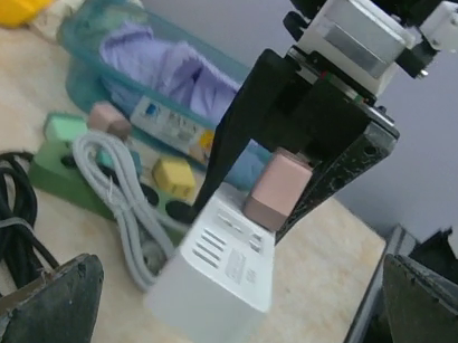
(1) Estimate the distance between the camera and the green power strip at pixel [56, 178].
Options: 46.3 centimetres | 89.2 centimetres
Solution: 46.3 centimetres
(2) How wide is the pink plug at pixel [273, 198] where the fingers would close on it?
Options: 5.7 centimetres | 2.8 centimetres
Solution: 2.8 centimetres
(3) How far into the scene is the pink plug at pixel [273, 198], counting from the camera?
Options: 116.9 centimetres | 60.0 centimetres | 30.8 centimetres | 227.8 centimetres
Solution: 30.8 centimetres
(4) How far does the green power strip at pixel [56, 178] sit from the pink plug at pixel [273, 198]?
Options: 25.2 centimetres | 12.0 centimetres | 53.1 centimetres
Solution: 25.2 centimetres
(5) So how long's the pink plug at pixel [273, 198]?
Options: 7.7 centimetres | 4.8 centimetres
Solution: 4.8 centimetres
